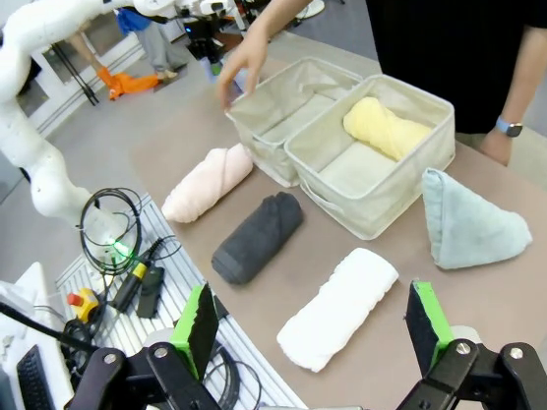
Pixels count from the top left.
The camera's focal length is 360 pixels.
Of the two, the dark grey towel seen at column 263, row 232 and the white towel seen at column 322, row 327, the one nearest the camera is the white towel.
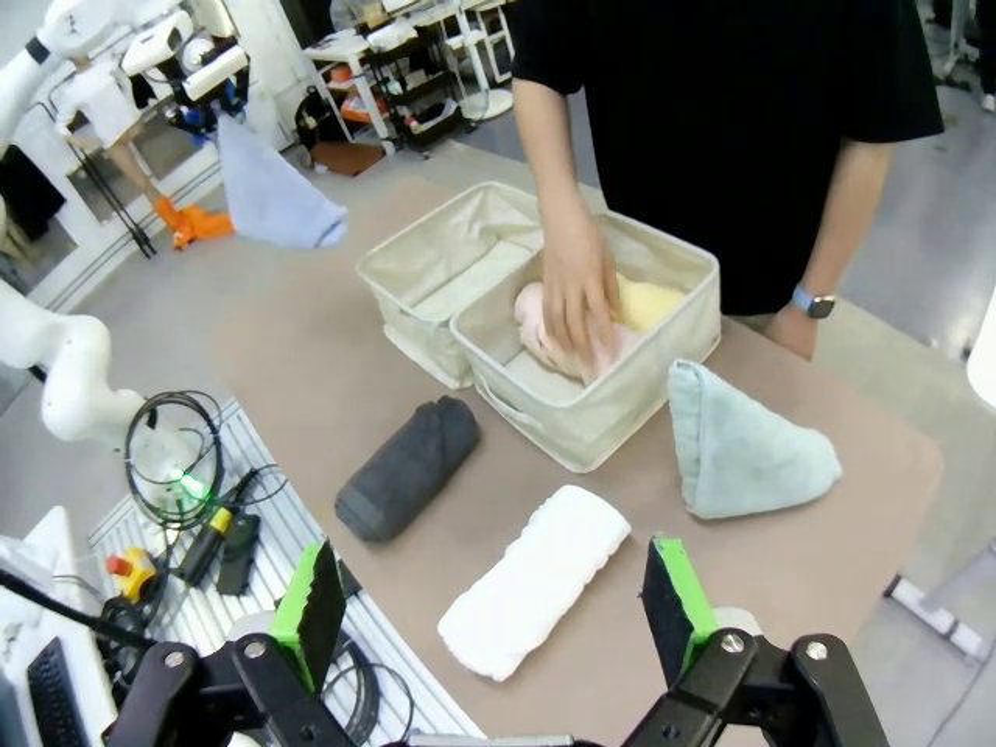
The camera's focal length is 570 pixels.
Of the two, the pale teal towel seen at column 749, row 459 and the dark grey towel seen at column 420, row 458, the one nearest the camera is the pale teal towel.
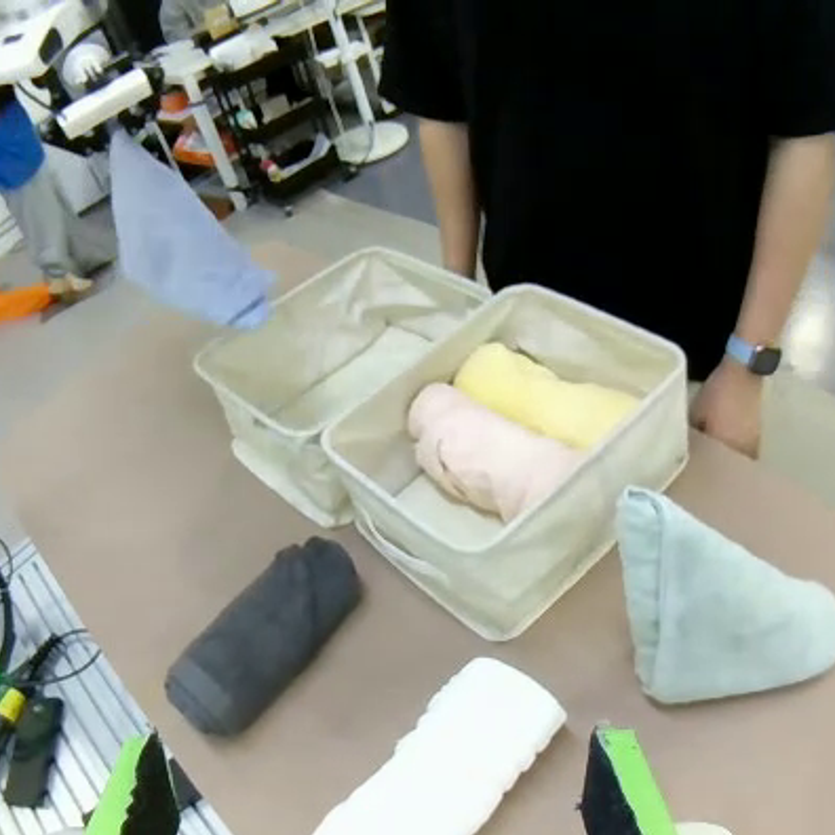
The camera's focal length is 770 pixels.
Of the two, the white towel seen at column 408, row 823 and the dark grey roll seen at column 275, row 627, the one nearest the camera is the white towel.
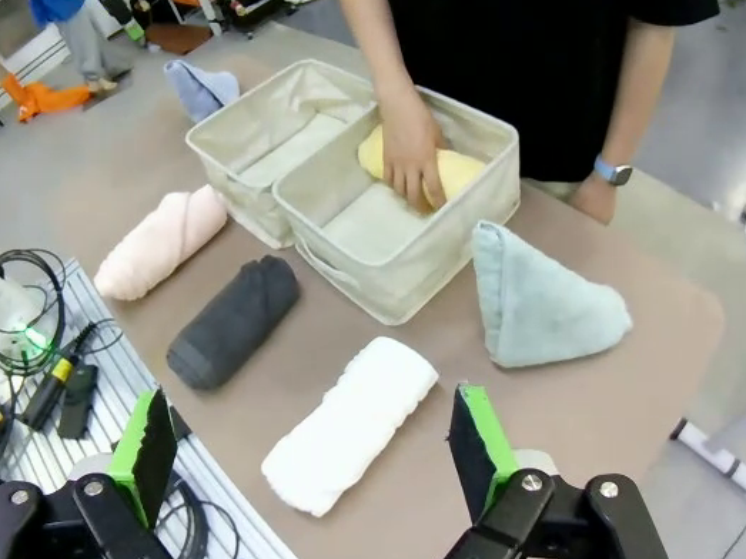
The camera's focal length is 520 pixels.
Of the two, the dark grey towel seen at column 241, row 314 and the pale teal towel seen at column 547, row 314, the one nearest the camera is the pale teal towel.
